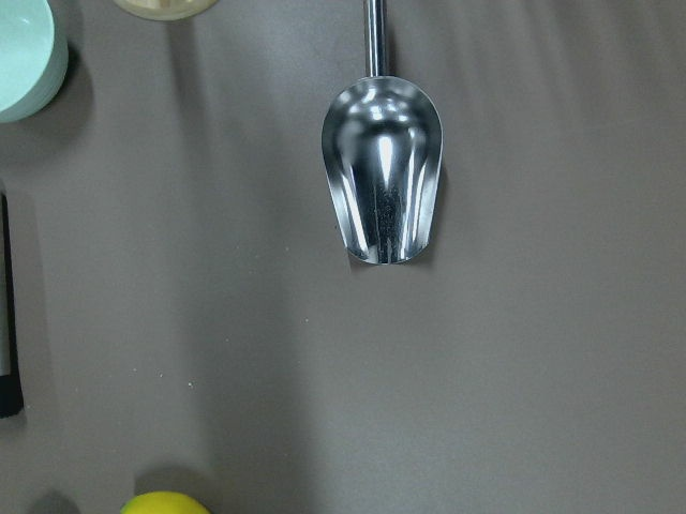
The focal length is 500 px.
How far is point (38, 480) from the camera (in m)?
0.427
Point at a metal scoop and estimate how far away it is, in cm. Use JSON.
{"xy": [382, 133], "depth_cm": 39.5}
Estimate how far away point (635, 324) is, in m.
0.399
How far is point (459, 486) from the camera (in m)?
0.398
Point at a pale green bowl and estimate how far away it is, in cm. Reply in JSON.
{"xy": [34, 56], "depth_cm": 46.1}
